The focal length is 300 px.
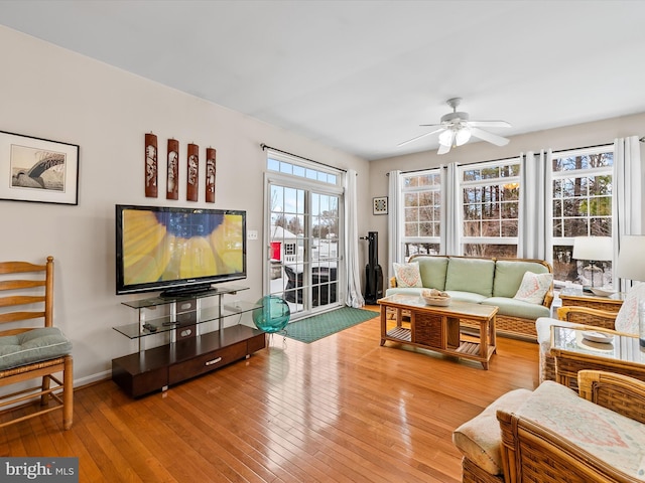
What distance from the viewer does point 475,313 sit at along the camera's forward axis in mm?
2902

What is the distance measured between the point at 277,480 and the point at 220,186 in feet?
9.34

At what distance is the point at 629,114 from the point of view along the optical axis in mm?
3645

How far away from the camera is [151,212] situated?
2668 mm

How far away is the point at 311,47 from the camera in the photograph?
2367 mm

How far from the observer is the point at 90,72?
8.24ft

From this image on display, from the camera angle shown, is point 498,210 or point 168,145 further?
point 498,210

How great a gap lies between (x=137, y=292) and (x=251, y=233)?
1.47 metres

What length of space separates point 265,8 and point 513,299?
13.4 ft

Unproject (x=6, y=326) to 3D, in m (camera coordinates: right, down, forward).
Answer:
(-2.27, 0.61, 2.17)

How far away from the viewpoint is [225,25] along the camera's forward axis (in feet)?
6.97

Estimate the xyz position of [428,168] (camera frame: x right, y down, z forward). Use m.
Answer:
(1.84, -1.26, 5.20)

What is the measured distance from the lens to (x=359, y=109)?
353cm

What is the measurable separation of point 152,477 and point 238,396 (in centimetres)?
82

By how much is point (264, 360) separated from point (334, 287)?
7.84 feet

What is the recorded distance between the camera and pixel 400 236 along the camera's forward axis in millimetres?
5535

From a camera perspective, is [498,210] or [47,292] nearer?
[47,292]

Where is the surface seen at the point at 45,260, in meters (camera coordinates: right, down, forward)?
(-2.12, 0.14, 2.31)

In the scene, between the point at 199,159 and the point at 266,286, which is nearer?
the point at 199,159

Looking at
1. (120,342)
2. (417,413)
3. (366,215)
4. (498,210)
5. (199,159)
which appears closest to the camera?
(417,413)

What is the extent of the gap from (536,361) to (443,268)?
1882mm

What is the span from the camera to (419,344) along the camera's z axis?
3.19m

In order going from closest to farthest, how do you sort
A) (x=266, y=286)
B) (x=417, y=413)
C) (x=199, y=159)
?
1. (x=417, y=413)
2. (x=199, y=159)
3. (x=266, y=286)
